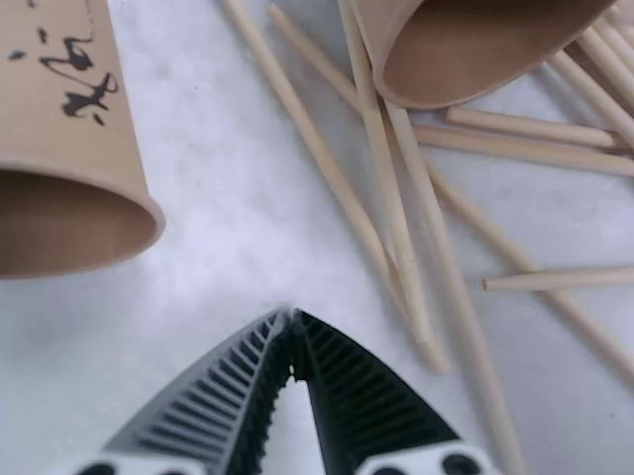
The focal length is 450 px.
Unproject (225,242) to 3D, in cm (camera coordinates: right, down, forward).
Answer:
(-2.9, 0.1, 14.1)

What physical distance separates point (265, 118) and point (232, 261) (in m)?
0.048

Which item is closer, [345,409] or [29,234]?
[345,409]

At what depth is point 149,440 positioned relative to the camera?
0.082 m

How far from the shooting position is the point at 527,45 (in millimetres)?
133

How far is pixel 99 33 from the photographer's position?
0.372ft

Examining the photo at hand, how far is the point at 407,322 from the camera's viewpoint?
0.133m

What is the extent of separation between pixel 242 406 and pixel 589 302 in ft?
0.345

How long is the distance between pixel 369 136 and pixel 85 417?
0.396ft

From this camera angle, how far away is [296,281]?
137 millimetres

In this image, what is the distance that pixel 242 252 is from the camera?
0.459 feet

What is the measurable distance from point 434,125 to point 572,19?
4.6cm

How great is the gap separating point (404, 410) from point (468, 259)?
6.1 centimetres

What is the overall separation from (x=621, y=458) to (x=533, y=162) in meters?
0.089

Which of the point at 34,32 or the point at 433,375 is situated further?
the point at 433,375

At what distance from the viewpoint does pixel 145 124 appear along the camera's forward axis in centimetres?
14.9

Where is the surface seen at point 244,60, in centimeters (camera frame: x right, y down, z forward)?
(-2.5, -6.0, 15.1)

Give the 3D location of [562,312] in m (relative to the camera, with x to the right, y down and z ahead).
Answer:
(0.072, 0.022, 0.132)

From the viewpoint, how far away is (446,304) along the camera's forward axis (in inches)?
5.27

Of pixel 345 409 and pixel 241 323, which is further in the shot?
pixel 241 323

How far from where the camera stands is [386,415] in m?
0.088
